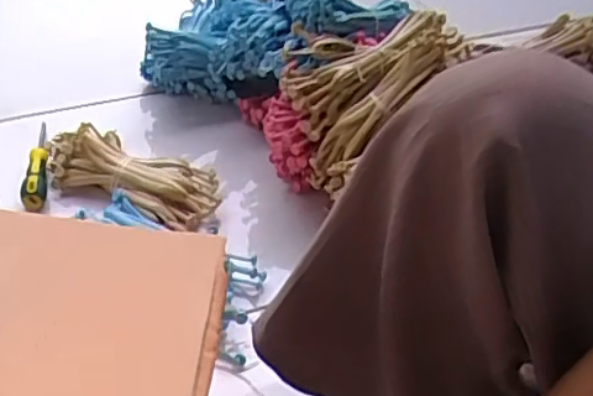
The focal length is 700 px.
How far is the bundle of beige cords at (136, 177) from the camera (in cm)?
85.0
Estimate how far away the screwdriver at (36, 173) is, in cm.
86.3
